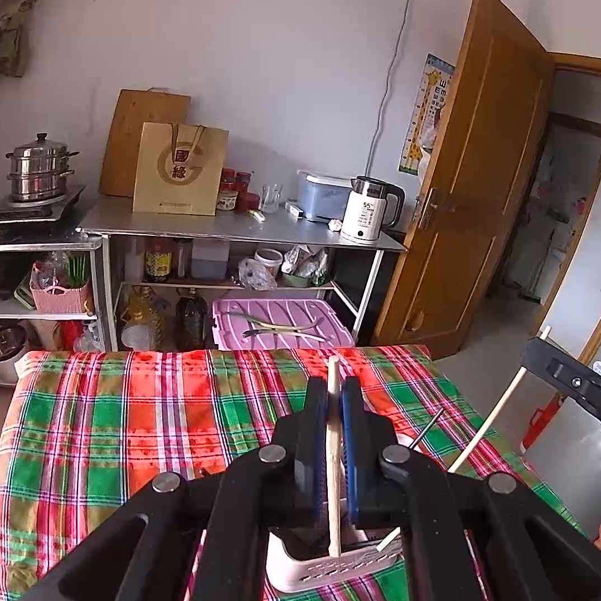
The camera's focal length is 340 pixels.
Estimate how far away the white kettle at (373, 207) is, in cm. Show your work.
True size ≈ 23.7 cm
Endpoints: (366, 242), (380, 181)
Size in pixels = √((380 - 366)² + (242 - 181)²) = 63 px
Depth = focal length × true size / size in pixels = 340 × 23.7 / 63 = 127.9 cm
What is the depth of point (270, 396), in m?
0.51
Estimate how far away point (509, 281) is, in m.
3.54
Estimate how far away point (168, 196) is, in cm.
107.0
